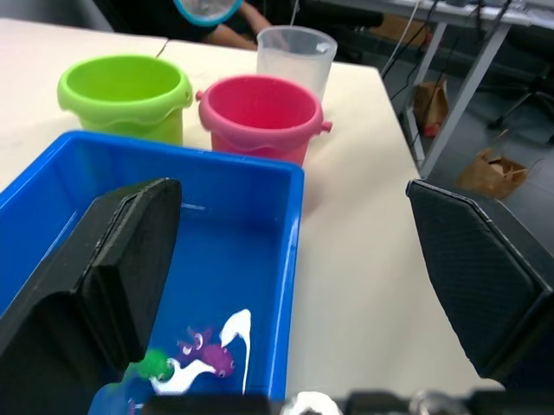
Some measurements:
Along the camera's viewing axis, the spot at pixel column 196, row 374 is 183 millimeters out.
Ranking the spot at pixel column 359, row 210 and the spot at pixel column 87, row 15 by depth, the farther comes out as the spot at pixel column 87, row 15.
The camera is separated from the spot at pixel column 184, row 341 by 198 millimeters.
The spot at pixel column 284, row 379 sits 141 millimeters from the camera.
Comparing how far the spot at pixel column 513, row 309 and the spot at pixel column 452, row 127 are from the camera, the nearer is the spot at pixel column 513, row 309.
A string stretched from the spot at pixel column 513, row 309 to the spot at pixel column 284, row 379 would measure 105 millimeters.
